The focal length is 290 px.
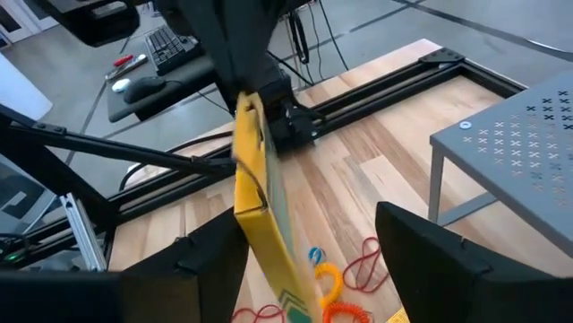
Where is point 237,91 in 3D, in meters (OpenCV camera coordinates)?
(-0.018, -0.026, 0.106)

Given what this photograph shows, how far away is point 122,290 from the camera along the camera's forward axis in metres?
0.04

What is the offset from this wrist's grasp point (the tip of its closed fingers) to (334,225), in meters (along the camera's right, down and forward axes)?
(0.057, 0.070, 0.303)

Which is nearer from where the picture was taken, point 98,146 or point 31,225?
point 98,146

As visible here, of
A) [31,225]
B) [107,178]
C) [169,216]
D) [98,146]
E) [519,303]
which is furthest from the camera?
[107,178]

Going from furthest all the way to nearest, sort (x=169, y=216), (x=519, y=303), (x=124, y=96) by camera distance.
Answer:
(x=124, y=96) → (x=169, y=216) → (x=519, y=303)

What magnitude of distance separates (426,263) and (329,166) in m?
0.42

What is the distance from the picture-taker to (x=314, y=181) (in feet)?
1.57

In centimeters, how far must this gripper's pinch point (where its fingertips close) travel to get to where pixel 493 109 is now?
25.3

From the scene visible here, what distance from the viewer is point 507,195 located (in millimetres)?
210

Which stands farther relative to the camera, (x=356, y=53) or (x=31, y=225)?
(x=356, y=53)

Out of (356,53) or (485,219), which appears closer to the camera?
(485,219)

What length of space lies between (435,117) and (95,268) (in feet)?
2.04

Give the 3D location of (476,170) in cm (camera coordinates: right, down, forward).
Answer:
(15.1, 0.6, 23.0)

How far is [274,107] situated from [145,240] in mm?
322

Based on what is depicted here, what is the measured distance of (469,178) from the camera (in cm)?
39.8

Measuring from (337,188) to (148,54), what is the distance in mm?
894

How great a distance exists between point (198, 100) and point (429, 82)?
229.2 cm

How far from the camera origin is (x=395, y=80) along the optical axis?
58.2 cm

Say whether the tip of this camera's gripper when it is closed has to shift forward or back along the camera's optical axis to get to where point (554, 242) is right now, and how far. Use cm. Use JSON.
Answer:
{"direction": "forward", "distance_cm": 7.7}

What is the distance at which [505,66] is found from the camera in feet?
5.82

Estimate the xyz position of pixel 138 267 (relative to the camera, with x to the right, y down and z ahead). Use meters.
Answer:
(-0.031, 0.022, 0.061)

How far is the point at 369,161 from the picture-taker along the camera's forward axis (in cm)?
47.5

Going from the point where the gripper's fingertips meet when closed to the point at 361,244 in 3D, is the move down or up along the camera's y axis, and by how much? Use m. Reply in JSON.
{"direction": "down", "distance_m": 0.088}

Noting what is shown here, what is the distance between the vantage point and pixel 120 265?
48.1cm

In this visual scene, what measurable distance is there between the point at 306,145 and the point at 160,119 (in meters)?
2.30

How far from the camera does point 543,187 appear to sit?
0.669 feet
